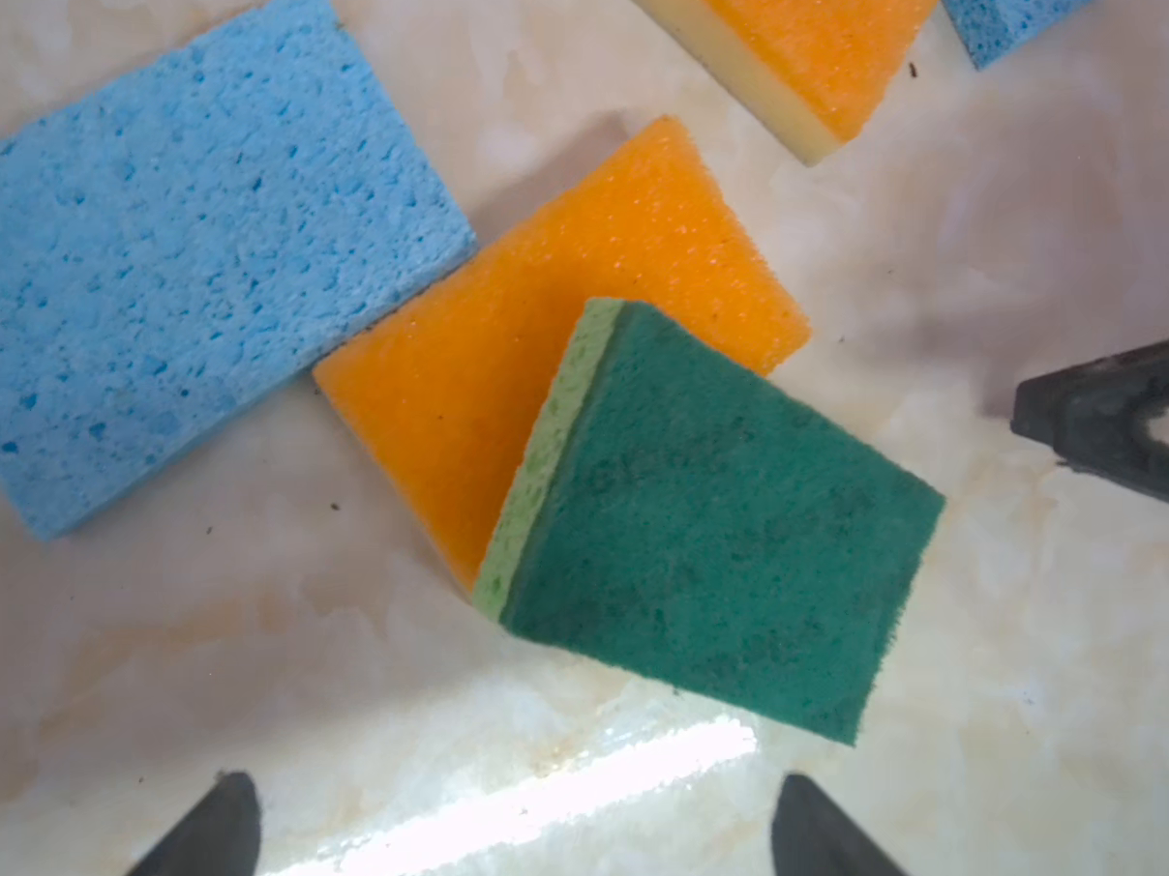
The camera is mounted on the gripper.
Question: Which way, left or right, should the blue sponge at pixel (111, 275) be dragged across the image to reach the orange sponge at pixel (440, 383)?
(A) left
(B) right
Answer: B

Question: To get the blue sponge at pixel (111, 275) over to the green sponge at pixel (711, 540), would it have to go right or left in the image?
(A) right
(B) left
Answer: A

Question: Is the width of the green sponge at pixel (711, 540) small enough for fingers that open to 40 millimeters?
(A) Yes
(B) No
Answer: B

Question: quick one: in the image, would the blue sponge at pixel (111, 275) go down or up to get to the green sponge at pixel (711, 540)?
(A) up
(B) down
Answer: B

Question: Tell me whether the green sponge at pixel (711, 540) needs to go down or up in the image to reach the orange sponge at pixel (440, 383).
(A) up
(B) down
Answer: A

